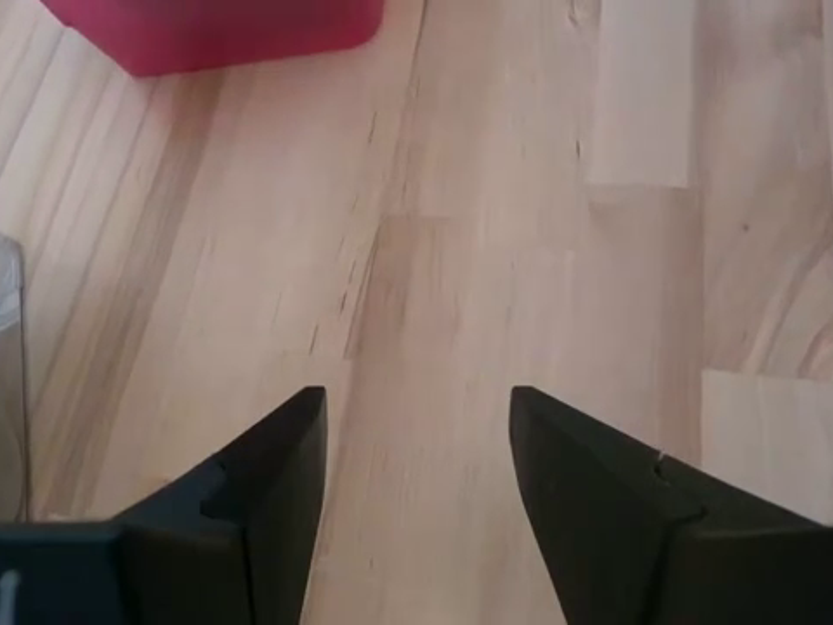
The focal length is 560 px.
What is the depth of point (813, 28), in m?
0.256
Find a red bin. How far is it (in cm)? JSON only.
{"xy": [163, 35], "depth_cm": 32.0}
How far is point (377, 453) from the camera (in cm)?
23.9
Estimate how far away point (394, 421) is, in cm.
24.2
